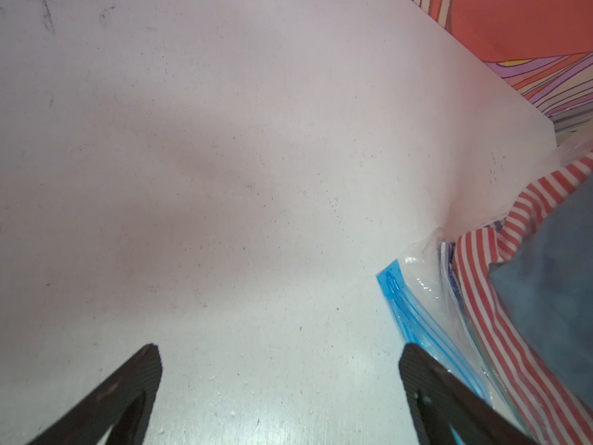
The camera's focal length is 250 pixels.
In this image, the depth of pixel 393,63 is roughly 28 cm.
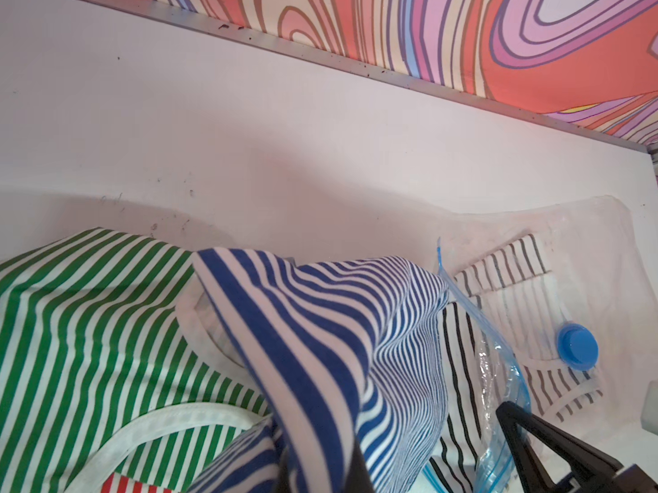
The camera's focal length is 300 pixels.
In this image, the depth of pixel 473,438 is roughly 31 cm.
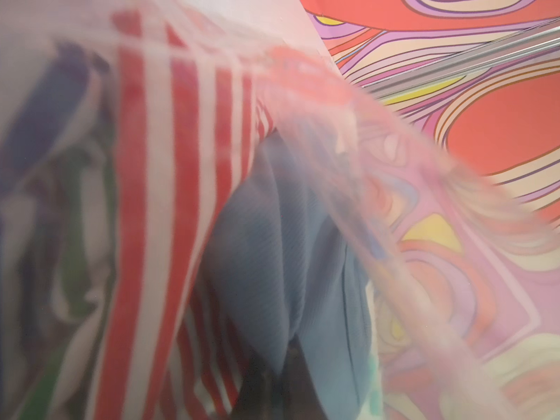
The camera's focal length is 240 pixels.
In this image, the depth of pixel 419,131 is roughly 54 cm.
